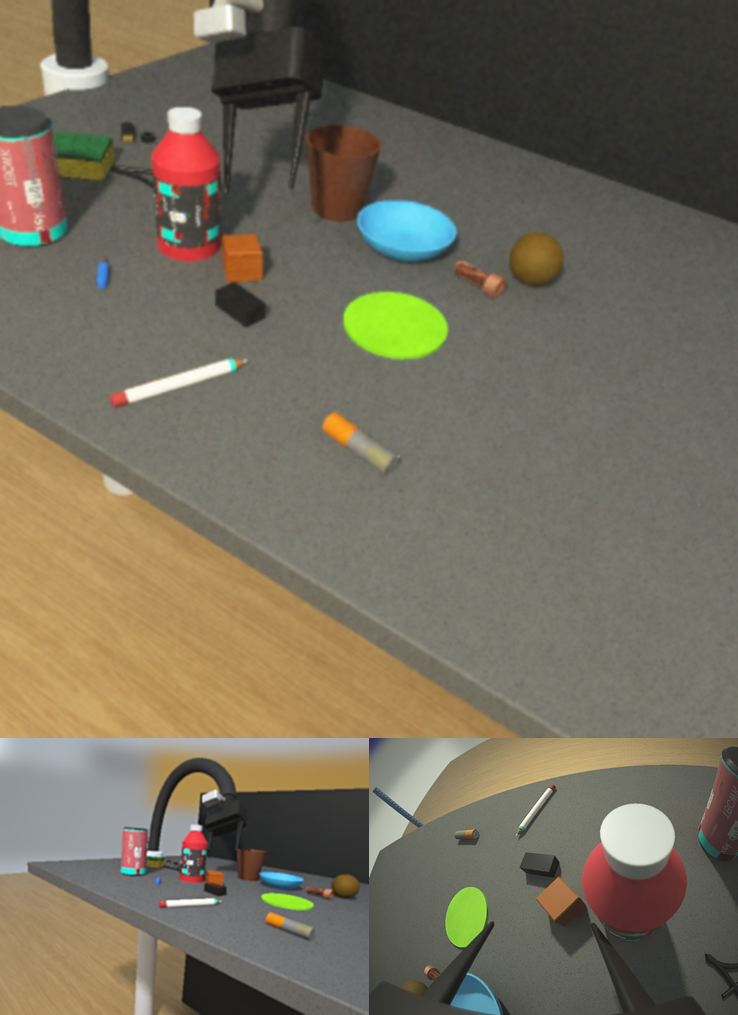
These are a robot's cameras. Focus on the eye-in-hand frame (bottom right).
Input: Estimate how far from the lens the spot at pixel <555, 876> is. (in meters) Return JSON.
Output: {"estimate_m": 0.237}
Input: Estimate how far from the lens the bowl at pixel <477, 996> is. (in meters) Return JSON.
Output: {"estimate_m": 0.200}
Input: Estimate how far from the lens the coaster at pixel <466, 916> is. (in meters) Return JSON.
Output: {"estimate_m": 0.261}
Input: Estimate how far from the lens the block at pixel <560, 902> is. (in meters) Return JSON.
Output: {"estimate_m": 0.181}
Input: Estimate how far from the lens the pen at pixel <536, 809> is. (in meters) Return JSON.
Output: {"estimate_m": 0.292}
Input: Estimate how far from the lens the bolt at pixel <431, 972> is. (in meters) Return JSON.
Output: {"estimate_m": 0.227}
